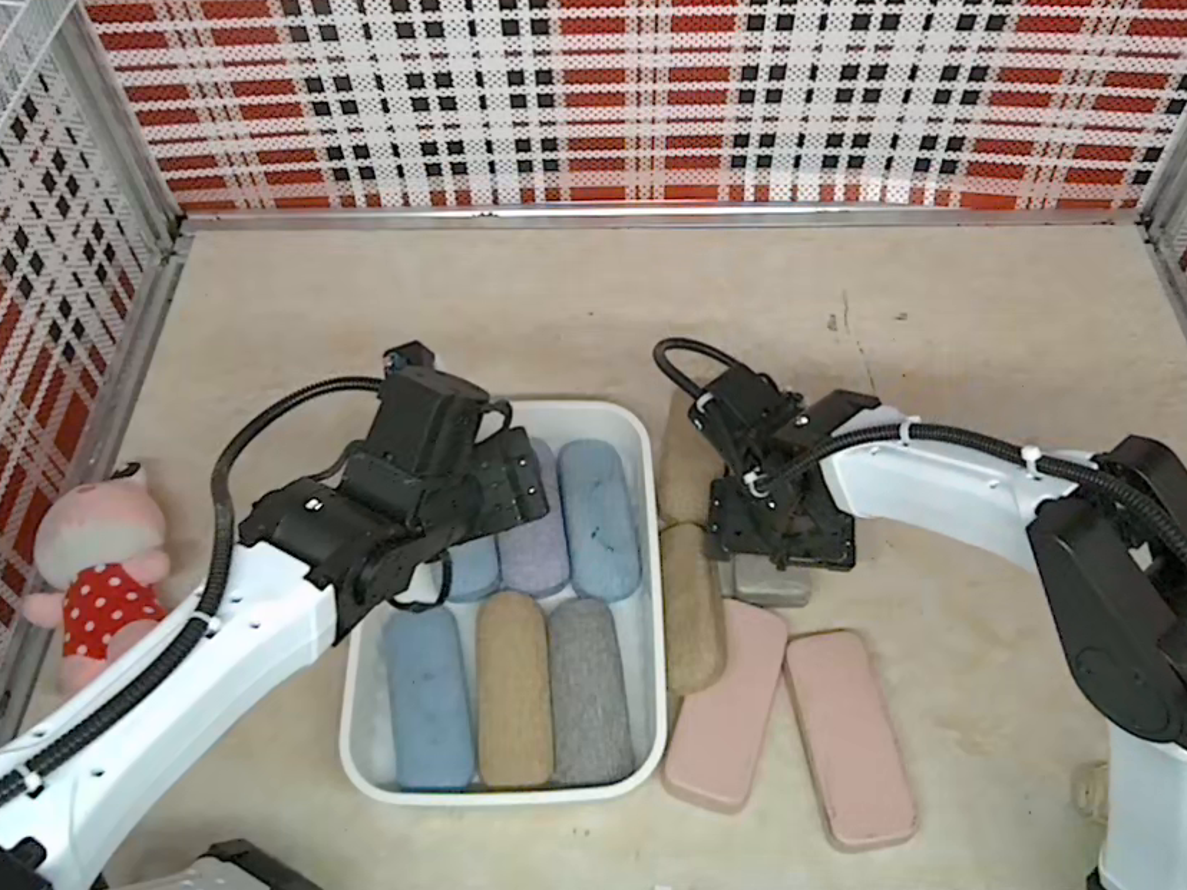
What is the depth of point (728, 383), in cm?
79.5
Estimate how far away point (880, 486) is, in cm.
64.8
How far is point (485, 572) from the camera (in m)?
0.92
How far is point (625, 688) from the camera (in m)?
0.87
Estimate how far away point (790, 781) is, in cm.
83.4
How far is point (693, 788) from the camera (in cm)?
80.8
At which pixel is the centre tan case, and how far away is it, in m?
(513, 692), 0.844 m
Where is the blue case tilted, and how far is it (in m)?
(470, 566), 0.918 m
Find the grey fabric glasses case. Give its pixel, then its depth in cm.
(591, 744), 81.8 cm
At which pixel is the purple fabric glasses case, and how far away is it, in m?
(534, 559), 0.922 m
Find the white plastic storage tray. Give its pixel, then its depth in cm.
(640, 427), 96.5 cm
